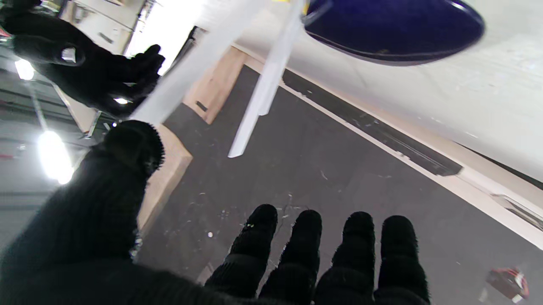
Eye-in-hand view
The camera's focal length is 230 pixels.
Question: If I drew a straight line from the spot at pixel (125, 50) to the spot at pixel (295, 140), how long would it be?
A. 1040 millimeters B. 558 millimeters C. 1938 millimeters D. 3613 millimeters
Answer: C. 1938 millimeters

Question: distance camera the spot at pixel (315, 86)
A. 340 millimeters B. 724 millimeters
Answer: B. 724 millimeters

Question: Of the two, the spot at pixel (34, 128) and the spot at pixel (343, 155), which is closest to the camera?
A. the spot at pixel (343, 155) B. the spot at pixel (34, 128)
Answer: A. the spot at pixel (343, 155)

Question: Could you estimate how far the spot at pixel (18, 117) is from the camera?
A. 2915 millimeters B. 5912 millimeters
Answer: A. 2915 millimeters

